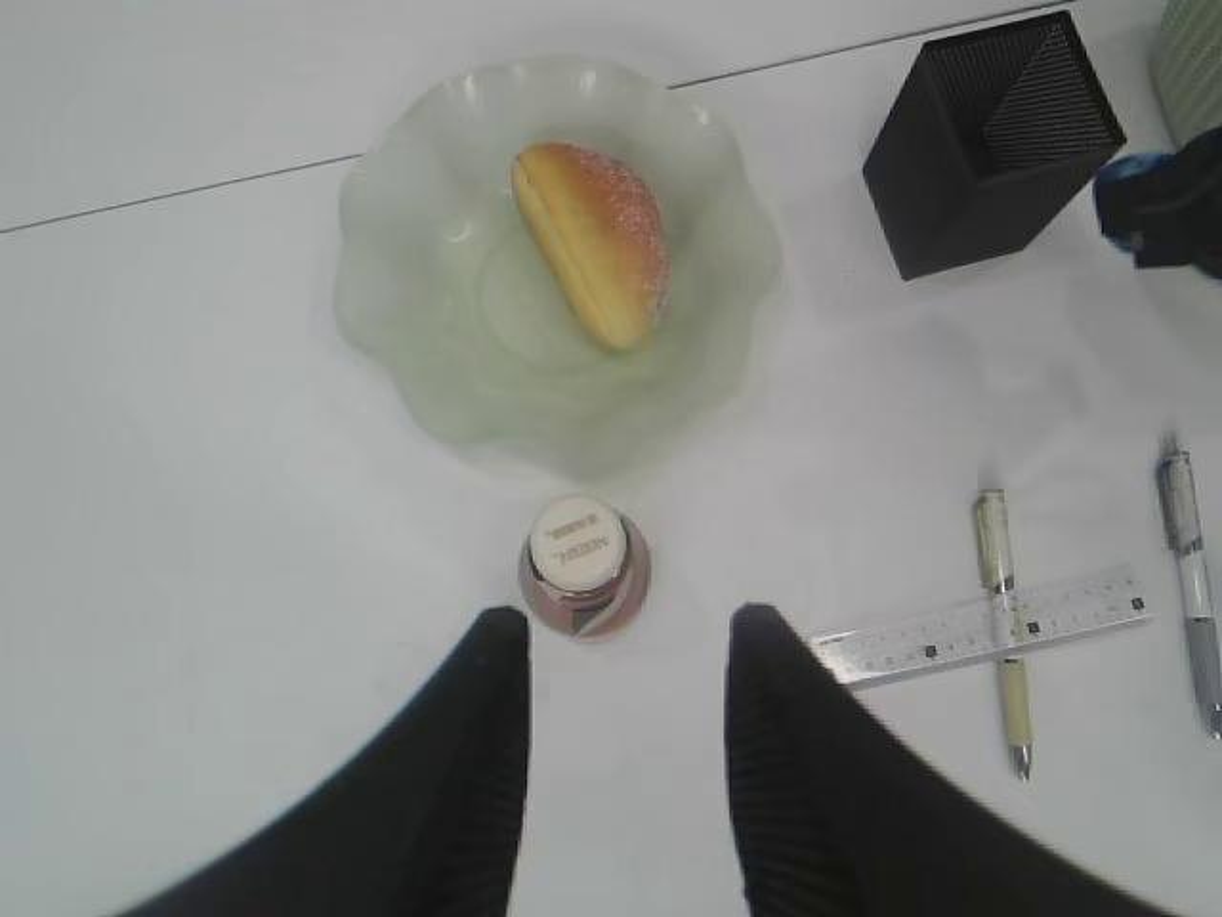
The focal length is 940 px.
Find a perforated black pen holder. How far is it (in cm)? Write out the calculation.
Position in the image: (1003, 123)
Opposite edges: (867, 184), (1107, 99)
Span in pixels = sqrt((1107 - 867)^2 + (184 - 99)^2) = 255 px
Physical span: about 12.5 cm
Distance from the camera = focal length * physical span / span in pixels = 940 * 12.5 / 255 = 46.1 cm
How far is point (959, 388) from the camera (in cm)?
50.0
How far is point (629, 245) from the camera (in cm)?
45.6
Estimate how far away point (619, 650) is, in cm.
46.6
